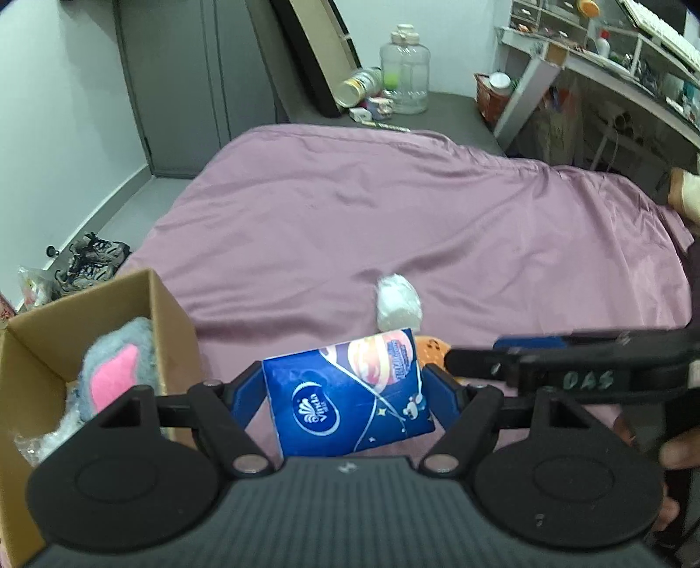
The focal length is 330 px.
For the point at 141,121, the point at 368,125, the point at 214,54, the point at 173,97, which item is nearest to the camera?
the point at 368,125

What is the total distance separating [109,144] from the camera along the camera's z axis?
1015mm

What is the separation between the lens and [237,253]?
0.327 meters

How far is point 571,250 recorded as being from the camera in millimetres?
333

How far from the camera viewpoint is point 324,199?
37.7 cm

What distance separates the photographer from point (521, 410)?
82 millimetres

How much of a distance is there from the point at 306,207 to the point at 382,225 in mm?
92

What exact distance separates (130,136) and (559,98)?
1.647m

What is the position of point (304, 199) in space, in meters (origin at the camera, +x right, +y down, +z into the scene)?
(-0.049, -0.109, 0.376)

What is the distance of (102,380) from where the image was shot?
15.1 centimetres

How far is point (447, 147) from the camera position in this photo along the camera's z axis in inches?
18.10

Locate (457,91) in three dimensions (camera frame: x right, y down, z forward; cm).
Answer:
(34.8, -62.3, 83.3)

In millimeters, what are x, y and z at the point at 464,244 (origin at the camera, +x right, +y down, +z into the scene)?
(127, -50, 330)

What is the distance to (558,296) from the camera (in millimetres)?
289

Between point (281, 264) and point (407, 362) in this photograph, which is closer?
point (407, 362)

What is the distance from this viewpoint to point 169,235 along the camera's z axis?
34.4 centimetres

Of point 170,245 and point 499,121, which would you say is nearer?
point 170,245

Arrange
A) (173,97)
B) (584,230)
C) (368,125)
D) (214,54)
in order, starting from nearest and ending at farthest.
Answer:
(584,230) < (368,125) < (214,54) < (173,97)

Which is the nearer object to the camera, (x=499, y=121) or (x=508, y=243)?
(x=508, y=243)

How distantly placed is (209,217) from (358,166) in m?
0.204

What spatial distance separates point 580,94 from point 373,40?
0.630m

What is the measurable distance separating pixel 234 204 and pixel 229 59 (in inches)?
36.12

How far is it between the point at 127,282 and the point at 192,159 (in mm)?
1331
